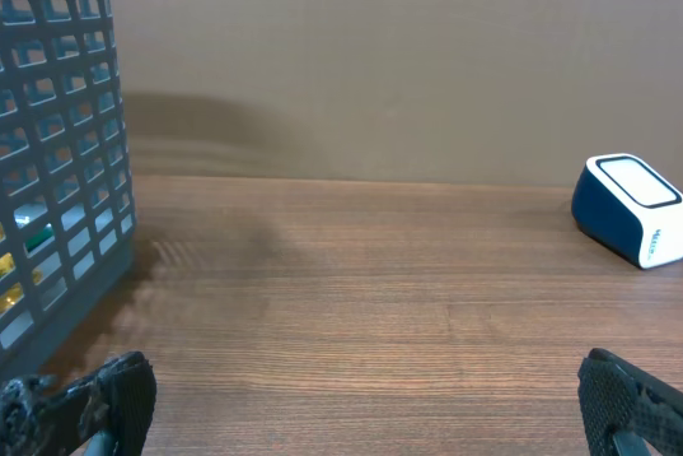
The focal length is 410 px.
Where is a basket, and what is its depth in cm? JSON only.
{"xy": [38, 176], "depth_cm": 25.2}
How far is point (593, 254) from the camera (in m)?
0.458
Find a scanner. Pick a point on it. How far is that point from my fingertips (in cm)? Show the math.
Where the fingertips would meet: at (365, 373), depth ≈ 9.5 cm
Scanner: at (634, 210), depth ≈ 43.1 cm
Forward = object depth − fingertip depth = 43.1 − 9.5 = 33.6 cm
Right of the fingertips ≈ 27.9 cm
Down from the fingertips ≈ -5.1 cm
Straight-line distance = √(forward² + right² + down²) = √(33.6² + 27.9² + (-5.1)²) = 44.0 cm
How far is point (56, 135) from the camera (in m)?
0.264
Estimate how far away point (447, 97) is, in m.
0.570
